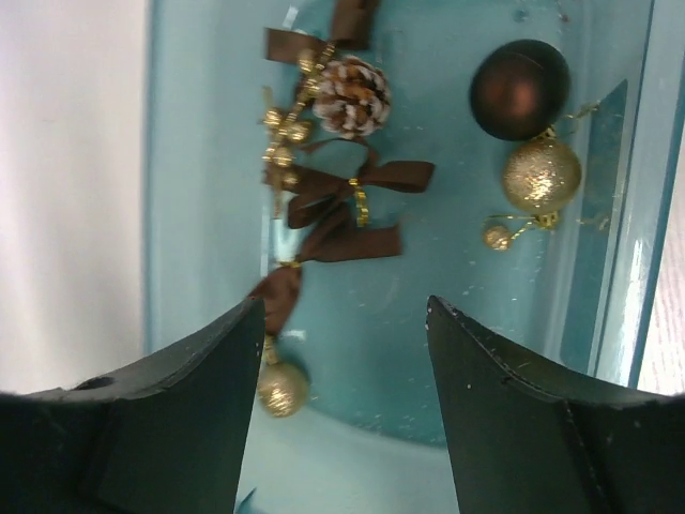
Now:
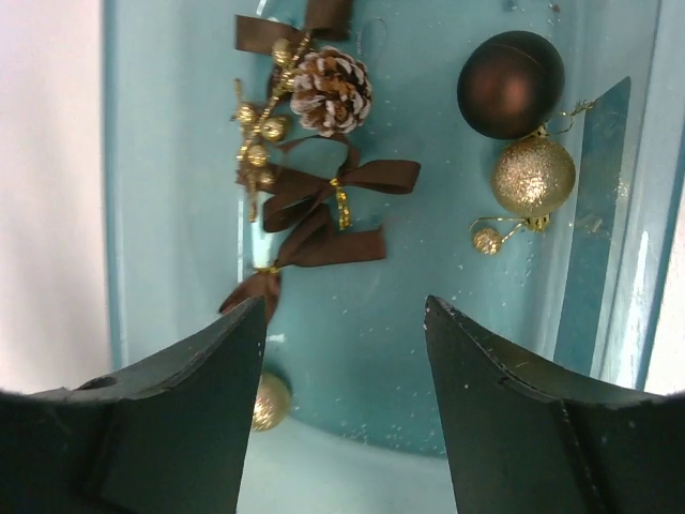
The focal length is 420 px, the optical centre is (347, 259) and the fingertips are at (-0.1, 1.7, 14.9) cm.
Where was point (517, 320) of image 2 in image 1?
[527, 314]
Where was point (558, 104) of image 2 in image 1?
[565, 107]
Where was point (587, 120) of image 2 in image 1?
[593, 122]
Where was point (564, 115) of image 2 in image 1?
[571, 117]
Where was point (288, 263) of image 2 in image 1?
[309, 259]
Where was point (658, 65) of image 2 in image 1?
[651, 68]
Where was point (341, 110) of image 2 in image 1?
[361, 113]
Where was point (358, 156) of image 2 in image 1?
[376, 158]
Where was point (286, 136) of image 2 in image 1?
[310, 139]
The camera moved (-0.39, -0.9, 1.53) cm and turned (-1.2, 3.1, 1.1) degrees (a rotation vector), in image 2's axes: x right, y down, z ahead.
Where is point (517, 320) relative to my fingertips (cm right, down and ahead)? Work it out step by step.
In image 1: (527, 314)
Lens distortion: small
Without the rotation = (527, 314) rotated by (1.2, -3.1, -1.1) degrees = (501, 301)
Parallax in y = 301 - 320 = -19 px
Pixels from centre = 301 - 259 = 42 px
Depth = (focal length · move down - pixels from centre · move ahead) / parallax = (420 · (-0.9) - 42 · 1.53) / (-19) = (-378 - 64.26) / (-19) = -442.26 / (-19) = 23.3 cm
Right of the camera = (x - centre x) · depth / focal length = (517 - 347) · 23.3 / 420 = 9.4 cm
Down from the camera = (y - centre y) · depth / focal length = (320 - 259) · 23.3 / 420 = 3.4 cm
Offset = (right, down, depth) - fingertips = (9.4, 3.4, 23.3) - (-0.1, 1.7, 14.9) = (9.5, 1.7, 8.4) cm
If I closed now, would that point be between the fingertips? no
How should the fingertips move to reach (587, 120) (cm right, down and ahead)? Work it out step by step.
In image 1: (593, 122)
Lens distortion: small
Without the rotation = (593, 122) rotated by (1.2, -3.1, -1.1) degrees = (562, 112)
Parallax in x = 562 - 587 = -25 px
Pixels from centre = 562 - 347 = 215 px
Depth = (focal length · move right - pixels from centre · move ahead) / parallax = (420 · (-0.39) - 215 · 1.53) / (-25) = (-163.8 - 328.95) / (-25) = -492.75 / (-25) = 19.7 cm
Right of the camera ≈ 11.4 cm
Down from the camera ≈ -6.6 cm
Offset = (right, down, depth) - fingertips = (11.4, -6.6, 19.7) - (-0.1, 1.7, 14.9) = (11.5, -8.3, 4.8) cm
If I closed now, would that point be between the fingertips? no
